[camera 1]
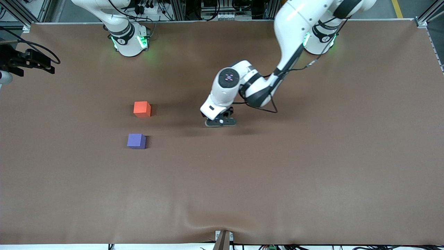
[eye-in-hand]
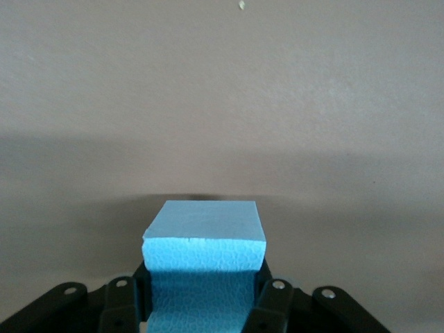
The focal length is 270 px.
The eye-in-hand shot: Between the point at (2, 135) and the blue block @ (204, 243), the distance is 167 mm.
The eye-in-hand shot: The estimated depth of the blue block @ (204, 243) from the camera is 120 mm.
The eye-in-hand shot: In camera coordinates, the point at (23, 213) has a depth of 193 mm.
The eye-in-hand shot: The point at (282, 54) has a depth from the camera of 206 mm.
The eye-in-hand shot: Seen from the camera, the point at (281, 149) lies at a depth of 218 mm.
